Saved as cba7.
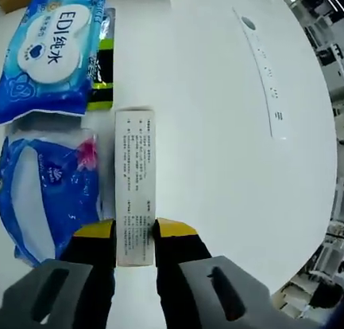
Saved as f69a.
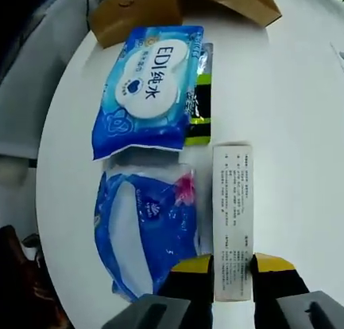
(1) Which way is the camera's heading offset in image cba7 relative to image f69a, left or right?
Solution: right
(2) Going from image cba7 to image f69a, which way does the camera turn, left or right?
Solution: left
